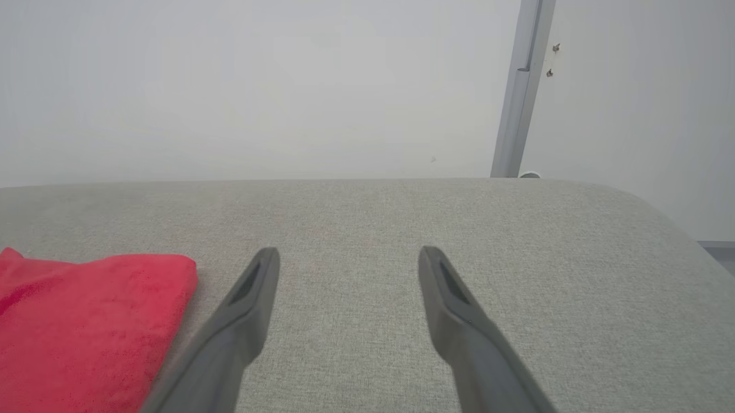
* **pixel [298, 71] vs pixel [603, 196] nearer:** Pixel [603, 196]
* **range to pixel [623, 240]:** 13.4 inches
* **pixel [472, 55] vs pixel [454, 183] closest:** Pixel [454, 183]
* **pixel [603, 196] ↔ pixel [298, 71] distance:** 17.9 inches
